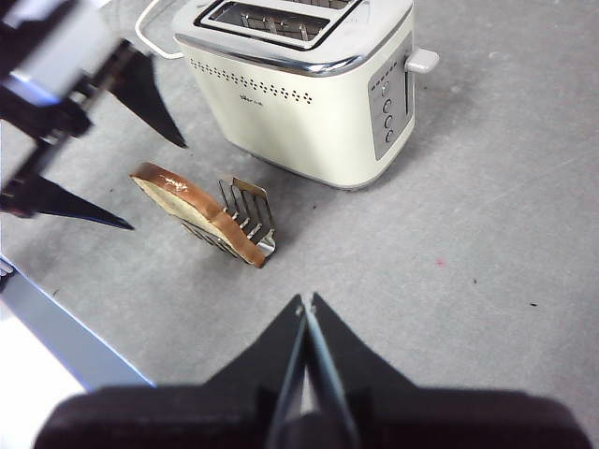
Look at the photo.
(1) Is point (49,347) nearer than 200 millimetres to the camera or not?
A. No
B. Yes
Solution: A
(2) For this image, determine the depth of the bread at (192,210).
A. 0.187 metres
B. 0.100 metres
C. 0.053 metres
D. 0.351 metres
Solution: D
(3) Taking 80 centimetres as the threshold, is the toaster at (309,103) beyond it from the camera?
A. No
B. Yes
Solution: A
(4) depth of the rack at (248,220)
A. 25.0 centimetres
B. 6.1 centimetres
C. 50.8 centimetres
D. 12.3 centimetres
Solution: C
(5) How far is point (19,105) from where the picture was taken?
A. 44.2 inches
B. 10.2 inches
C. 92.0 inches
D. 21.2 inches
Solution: B
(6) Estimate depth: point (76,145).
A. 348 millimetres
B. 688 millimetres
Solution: B
